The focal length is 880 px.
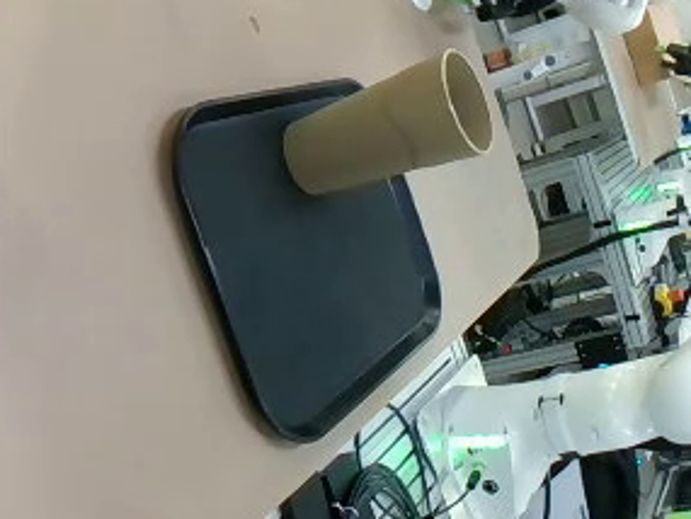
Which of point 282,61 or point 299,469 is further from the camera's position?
point 282,61

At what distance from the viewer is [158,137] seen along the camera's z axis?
60.2 centimetres

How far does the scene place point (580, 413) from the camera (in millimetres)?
1080

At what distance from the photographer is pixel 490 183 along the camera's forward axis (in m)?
1.132

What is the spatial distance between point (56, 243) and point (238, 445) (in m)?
0.193

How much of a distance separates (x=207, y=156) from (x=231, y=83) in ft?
0.277

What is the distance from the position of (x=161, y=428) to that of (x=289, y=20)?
418mm

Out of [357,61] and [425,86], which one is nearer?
[425,86]

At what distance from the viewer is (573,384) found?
1104 mm

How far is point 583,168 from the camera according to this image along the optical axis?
2.557 m

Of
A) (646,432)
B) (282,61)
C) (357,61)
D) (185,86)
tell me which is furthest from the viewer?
(646,432)

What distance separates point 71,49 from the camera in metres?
0.545

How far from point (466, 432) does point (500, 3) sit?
57.5cm

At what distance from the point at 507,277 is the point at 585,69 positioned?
63.25 inches

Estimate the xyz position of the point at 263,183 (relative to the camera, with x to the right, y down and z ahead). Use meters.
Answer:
(-0.066, -0.061, 0.695)

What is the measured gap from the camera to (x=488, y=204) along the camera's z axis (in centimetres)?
110.1

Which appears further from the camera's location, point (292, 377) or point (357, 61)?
point (357, 61)

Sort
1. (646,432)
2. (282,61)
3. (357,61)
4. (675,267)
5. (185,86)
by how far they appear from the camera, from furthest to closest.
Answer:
1. (675,267)
2. (646,432)
3. (357,61)
4. (282,61)
5. (185,86)

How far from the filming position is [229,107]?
662 mm

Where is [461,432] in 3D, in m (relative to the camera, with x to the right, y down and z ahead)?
(0.157, 0.233, 1.159)

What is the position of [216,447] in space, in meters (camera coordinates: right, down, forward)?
(-0.087, 0.126, 0.577)

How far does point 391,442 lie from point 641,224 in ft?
5.397

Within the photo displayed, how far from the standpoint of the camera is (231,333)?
1.985 feet
